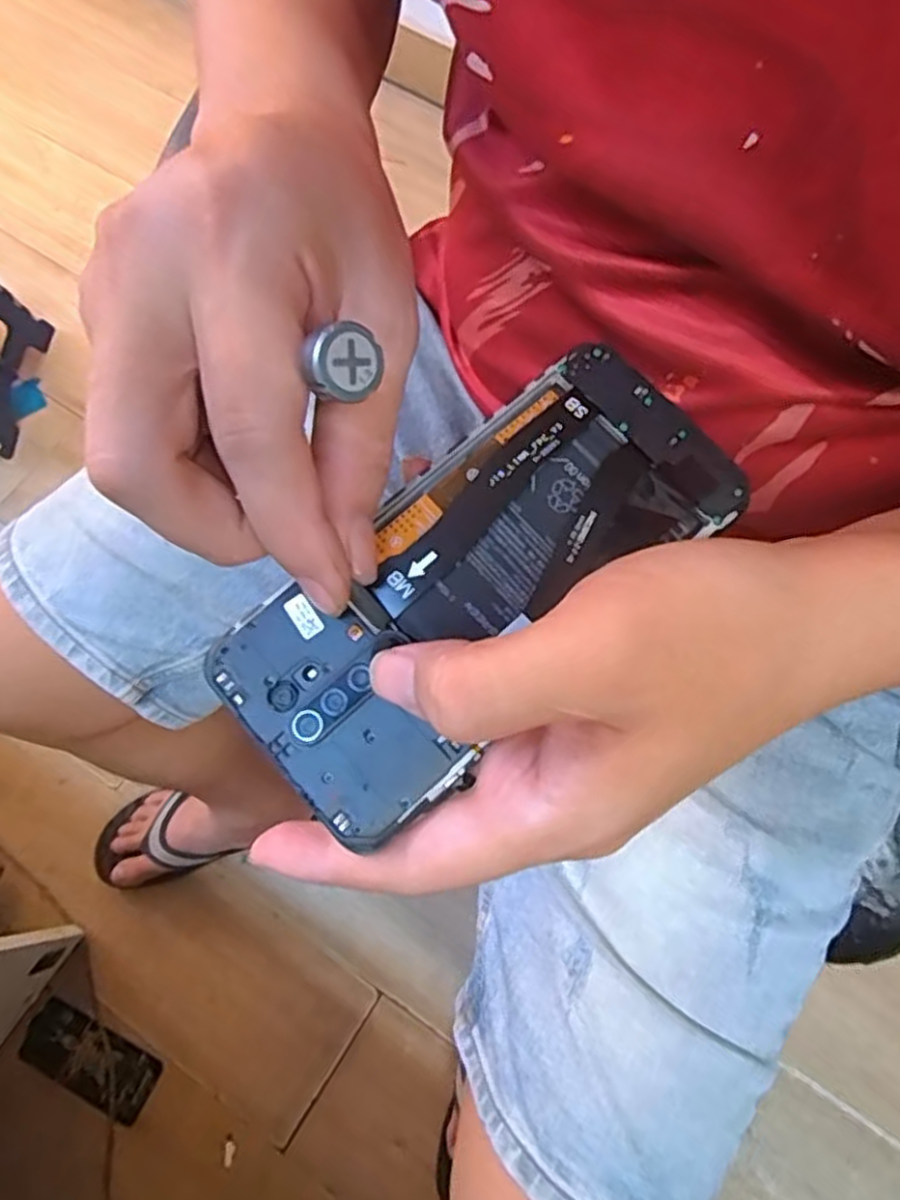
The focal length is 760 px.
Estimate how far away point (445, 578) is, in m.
0.216
